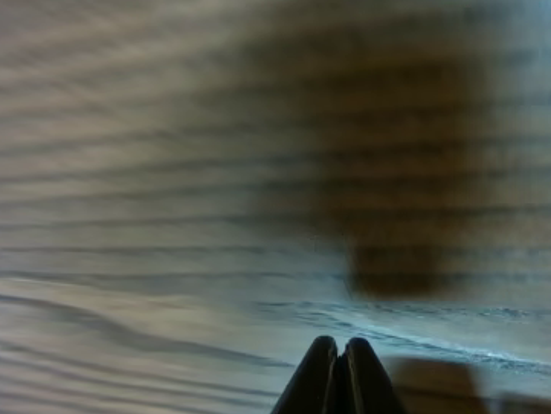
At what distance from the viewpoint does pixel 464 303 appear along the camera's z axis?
103 mm

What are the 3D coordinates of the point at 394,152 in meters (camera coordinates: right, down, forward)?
(0.024, -0.011, 0.099)

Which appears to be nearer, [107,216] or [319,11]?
[319,11]

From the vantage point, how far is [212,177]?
0.113m

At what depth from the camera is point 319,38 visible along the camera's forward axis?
97 mm

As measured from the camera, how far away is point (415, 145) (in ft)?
0.318

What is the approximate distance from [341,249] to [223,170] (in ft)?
0.102

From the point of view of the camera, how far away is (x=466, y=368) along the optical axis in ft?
0.351

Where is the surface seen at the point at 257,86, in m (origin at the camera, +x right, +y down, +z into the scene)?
(-0.004, -0.025, 0.104)

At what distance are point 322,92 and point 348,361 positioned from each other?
2.05 inches

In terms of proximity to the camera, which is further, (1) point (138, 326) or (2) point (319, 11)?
(1) point (138, 326)

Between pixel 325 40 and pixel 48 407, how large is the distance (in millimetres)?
124

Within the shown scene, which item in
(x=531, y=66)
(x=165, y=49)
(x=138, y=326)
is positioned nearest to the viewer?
(x=531, y=66)

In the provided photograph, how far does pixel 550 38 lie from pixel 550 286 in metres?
0.049

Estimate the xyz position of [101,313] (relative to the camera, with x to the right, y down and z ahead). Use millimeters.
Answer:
(-43, 27, 132)

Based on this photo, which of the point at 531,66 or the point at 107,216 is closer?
the point at 531,66

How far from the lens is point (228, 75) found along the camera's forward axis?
0.105 metres

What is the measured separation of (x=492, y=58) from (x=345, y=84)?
0.029 m

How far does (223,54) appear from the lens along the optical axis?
104mm

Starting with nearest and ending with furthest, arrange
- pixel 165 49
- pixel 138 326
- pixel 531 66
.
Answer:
pixel 531 66 → pixel 165 49 → pixel 138 326

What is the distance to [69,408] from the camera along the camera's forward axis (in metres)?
0.145

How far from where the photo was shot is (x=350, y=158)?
10.2 centimetres

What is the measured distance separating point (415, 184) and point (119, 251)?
7.3cm
